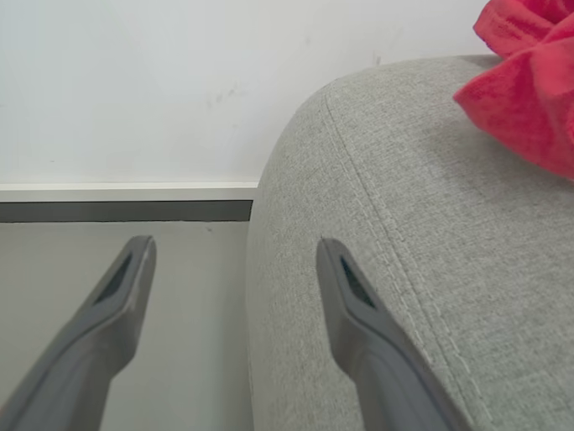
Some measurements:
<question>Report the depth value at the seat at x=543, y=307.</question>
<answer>0.126 metres.</answer>
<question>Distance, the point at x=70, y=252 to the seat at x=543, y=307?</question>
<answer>0.586 metres.</answer>
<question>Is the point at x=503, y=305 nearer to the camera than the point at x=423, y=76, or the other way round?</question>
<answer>The point at x=503, y=305.</answer>
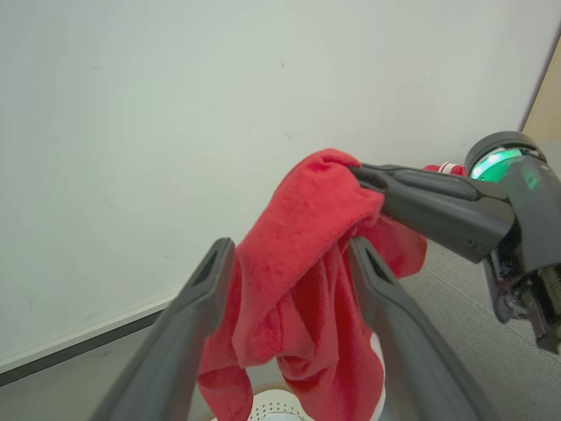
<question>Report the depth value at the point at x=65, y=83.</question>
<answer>0.466 metres.</answer>
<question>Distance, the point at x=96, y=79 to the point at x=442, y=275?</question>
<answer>0.675 metres.</answer>
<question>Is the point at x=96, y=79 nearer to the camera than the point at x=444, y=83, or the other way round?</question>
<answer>The point at x=96, y=79.</answer>
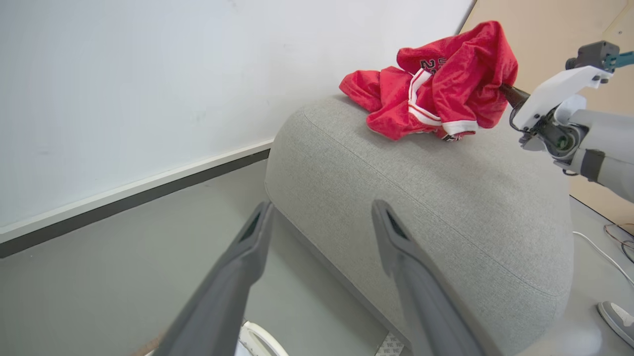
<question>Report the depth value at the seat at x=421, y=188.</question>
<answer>0.370 metres.</answer>
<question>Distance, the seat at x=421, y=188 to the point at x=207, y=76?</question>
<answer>0.493 metres.</answer>
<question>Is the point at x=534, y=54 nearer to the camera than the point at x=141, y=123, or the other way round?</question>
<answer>The point at x=141, y=123.</answer>
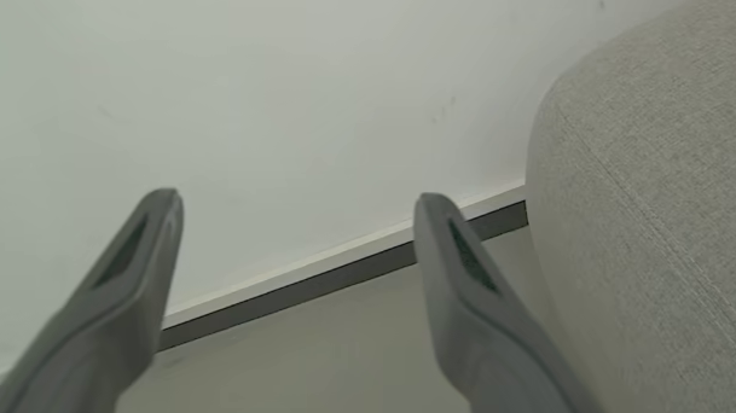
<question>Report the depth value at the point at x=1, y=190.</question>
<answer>0.714 metres.</answer>
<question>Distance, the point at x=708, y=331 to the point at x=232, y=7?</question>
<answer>0.526 metres.</answer>
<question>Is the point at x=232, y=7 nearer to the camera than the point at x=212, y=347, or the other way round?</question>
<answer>The point at x=232, y=7.</answer>
